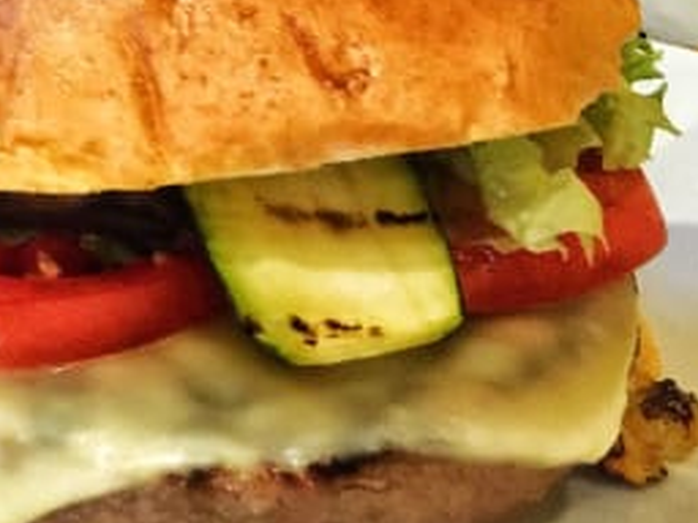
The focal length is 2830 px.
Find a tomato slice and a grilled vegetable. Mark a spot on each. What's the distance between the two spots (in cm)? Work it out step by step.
Tomato slice: at (4, 295), depth ≈ 38.2 cm
Grilled vegetable: at (331, 260), depth ≈ 37.6 cm
Difference in the image plane ≈ 4.4 cm
Depth difference = 38.2 - 37.6 = 0.6 cm
Distance = √(difference in the image plane² + depth difference²) = √(4.4² + 0.6²) = 4.4 cm
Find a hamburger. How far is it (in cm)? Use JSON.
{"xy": [194, 200], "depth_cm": 38.1}
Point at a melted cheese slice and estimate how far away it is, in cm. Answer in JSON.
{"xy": [186, 409], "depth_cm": 37.8}
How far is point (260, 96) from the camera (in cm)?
36.9
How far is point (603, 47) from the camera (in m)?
0.40
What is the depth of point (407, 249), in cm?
38.1
